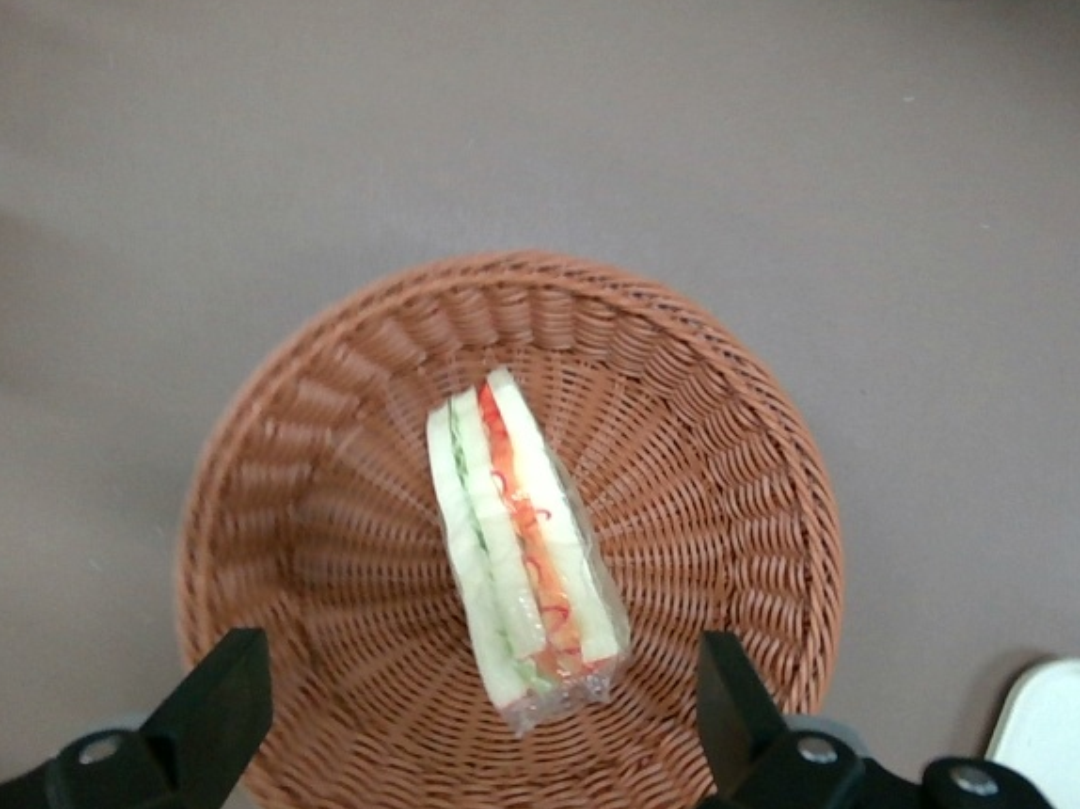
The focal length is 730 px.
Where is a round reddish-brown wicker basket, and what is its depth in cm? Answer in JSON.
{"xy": [311, 456], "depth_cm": 35.2}
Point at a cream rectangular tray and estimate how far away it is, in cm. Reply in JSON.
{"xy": [1073, 742], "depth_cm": 38.6}
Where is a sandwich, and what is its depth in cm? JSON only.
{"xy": [520, 554], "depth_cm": 26.9}
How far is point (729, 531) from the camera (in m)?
0.369
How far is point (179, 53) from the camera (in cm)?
37.0
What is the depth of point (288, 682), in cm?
34.5
